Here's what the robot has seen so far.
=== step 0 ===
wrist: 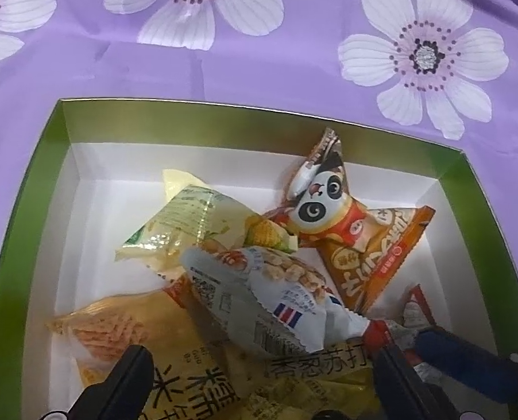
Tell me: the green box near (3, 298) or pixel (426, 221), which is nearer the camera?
Should be the green box near (3, 298).
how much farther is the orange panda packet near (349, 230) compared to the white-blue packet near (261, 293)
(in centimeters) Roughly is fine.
5 cm more distance.
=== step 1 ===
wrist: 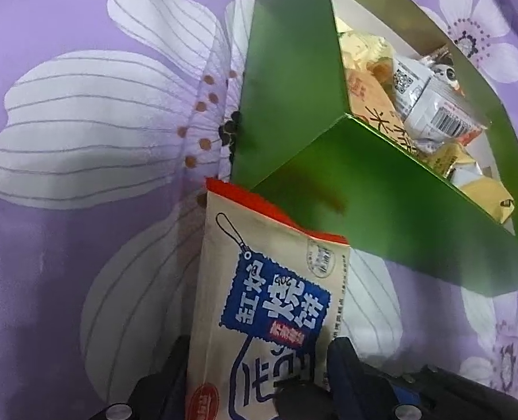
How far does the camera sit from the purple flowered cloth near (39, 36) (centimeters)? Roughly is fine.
I'd say 12 cm.
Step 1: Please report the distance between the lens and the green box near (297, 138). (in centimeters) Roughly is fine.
I'd estimate 12 cm.
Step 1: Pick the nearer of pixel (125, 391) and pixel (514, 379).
Pixel (125, 391) is closer to the camera.
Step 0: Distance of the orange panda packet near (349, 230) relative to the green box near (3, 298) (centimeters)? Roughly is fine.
About 17 cm, straight-line.
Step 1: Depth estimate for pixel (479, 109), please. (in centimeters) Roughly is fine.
32 cm.
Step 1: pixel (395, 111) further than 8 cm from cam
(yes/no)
Yes.
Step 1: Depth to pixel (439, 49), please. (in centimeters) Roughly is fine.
Around 26 cm.
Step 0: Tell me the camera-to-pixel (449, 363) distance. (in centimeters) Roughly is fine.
About 13 cm from the camera.
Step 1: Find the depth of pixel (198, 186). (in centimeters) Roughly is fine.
14 cm from the camera.
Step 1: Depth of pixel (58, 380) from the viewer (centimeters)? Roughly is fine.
I'd say 8 cm.
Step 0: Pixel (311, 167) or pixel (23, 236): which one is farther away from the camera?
That's pixel (311, 167).
